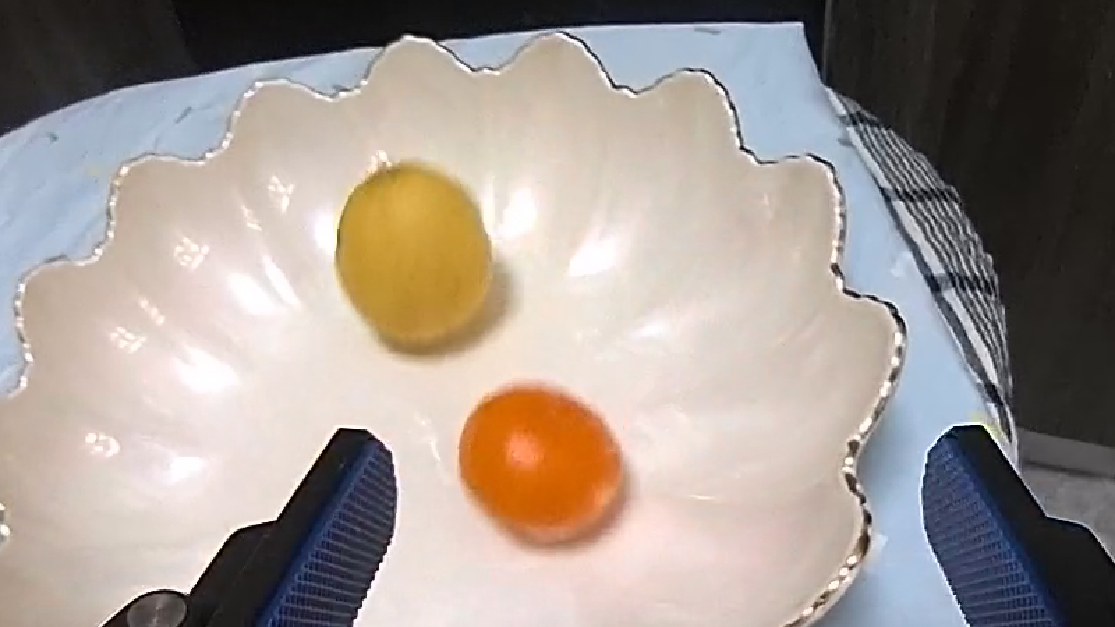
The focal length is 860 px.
**How wide should I open the fingers to get around the small orange at (541, 464)?
A) 4.9 centimetres
B) 3.2 centimetres
C) 1.4 centimetres
D) 2.2 centimetres**
A

**Which sits in front relative to the camera, the bowl at (672, 289) or the small orange at (541, 464)?
A) the small orange
B) the bowl**
A

**how far away is the lemon at (409, 237) from the camera in this shot
A) 39.4 centimetres
B) 26.3 centimetres**
B

